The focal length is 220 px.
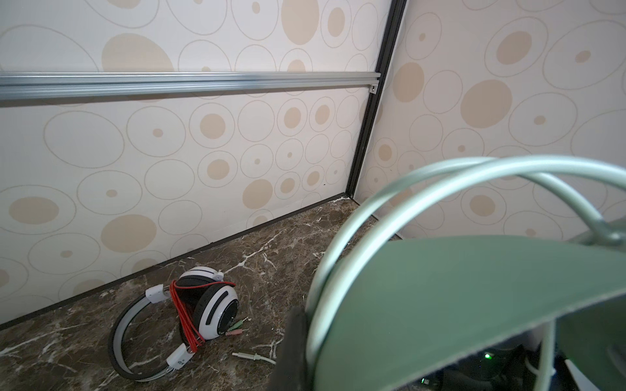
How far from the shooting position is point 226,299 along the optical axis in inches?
17.54

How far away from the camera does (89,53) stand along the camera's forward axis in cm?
34.8

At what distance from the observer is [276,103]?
587mm

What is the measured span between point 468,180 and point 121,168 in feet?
1.928

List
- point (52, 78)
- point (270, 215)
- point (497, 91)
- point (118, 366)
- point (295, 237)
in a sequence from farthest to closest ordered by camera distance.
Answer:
point (270, 215) → point (295, 237) → point (497, 91) → point (118, 366) → point (52, 78)

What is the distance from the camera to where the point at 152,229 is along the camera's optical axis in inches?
21.95

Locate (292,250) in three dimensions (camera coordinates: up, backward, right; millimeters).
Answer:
(-157, -668, -53)

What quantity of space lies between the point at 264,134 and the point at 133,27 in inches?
12.38

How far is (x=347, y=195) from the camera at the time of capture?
0.932 meters

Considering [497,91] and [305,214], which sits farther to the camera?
[305,214]

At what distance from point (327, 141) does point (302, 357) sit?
74.1cm

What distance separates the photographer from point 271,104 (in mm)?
576

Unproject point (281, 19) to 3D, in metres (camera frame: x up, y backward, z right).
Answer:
(0.365, -0.486, -0.065)

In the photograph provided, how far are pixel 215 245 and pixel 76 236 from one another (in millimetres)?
296

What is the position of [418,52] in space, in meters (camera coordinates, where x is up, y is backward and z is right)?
(0.389, -0.637, 0.314)

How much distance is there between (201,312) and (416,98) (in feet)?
2.507

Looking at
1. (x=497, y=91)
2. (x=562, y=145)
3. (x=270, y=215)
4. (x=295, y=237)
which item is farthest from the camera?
(x=270, y=215)

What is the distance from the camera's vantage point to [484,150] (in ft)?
1.864

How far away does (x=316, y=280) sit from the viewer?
0.082m

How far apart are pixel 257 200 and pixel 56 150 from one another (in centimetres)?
44.2

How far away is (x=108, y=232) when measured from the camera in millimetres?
500

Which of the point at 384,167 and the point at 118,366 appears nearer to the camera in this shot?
the point at 118,366

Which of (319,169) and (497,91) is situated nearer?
(497,91)
